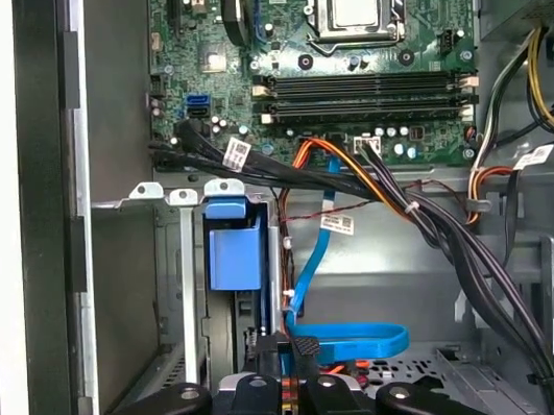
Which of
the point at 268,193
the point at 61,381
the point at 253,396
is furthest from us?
the point at 268,193

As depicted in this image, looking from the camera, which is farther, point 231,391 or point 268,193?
point 268,193

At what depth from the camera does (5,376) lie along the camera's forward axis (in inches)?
13.82

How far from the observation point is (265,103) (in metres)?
0.300

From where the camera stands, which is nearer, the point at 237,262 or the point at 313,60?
the point at 237,262

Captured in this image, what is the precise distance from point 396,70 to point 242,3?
5.11 inches

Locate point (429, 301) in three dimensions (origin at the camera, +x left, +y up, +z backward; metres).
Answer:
(-0.121, -0.075, -0.336)

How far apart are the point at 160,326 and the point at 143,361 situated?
5.0cm

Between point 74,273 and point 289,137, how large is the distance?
19.0cm

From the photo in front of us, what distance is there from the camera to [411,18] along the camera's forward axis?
12.21 inches

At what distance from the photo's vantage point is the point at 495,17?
29.6 centimetres

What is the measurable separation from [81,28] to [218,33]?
6.49 inches

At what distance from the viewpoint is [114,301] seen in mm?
240

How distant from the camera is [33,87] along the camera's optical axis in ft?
0.526

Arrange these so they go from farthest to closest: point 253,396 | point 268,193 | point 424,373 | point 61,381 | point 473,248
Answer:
1. point 424,373
2. point 268,193
3. point 473,248
4. point 61,381
5. point 253,396

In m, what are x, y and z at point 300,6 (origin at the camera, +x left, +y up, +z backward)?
(-0.018, 0.154, -0.312)

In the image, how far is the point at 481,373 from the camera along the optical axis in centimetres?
30.5

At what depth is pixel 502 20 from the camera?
0.287 metres

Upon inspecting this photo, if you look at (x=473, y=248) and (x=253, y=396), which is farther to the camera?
(x=473, y=248)

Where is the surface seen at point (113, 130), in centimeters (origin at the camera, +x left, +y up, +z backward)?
(9.6, 4.5, -23.7)

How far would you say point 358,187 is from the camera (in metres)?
0.267

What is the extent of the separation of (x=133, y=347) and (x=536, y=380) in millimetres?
226

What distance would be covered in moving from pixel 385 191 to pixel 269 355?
0.148 m
